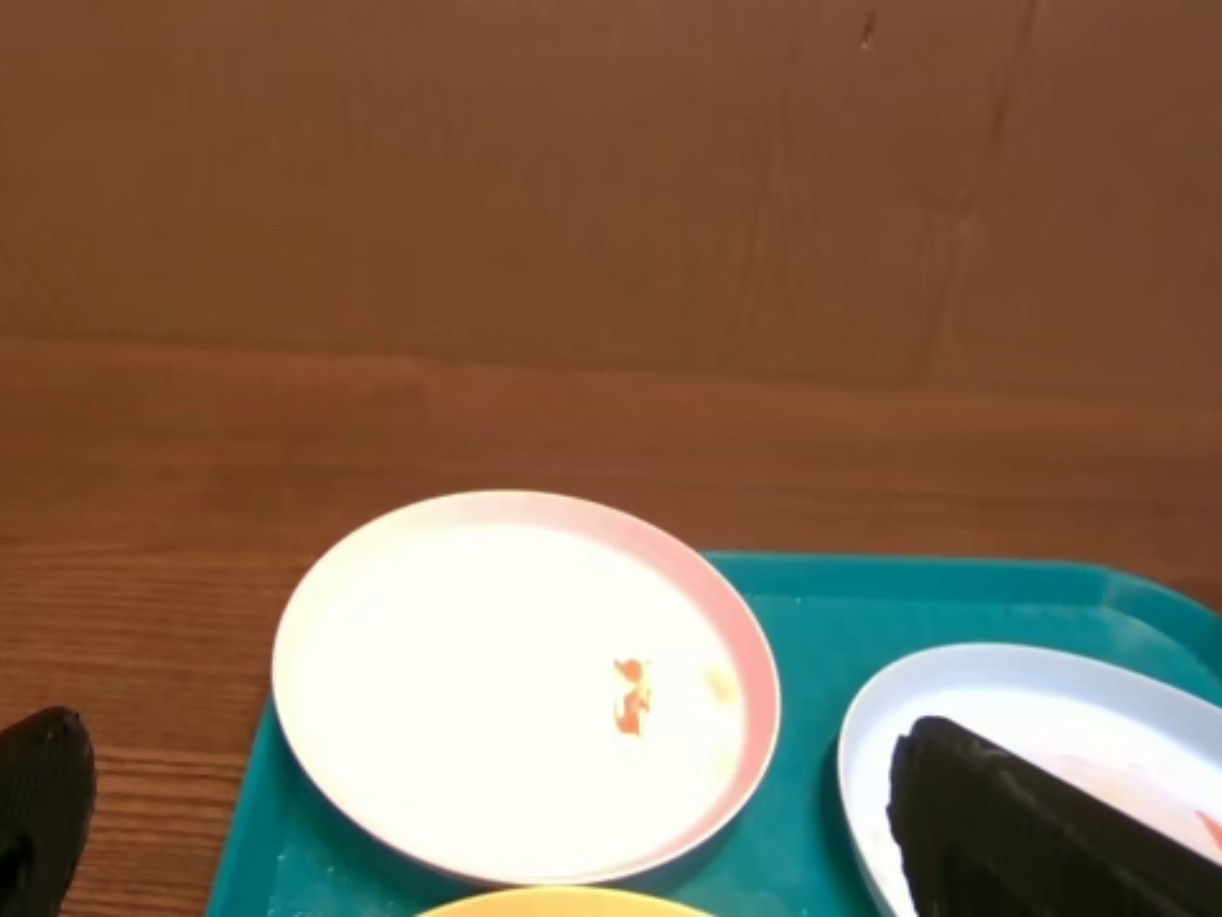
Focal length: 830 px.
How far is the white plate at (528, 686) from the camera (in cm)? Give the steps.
Actual size ≈ 18.3 cm
Edges: (273, 687), (777, 687)
Size in the image = 777 - 273 = 504 px
Depth = focal length * actual size / size in the image = 830 * 18.3 / 504 = 30.1 cm
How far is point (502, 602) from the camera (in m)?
0.357
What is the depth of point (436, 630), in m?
0.341
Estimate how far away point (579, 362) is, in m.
0.622
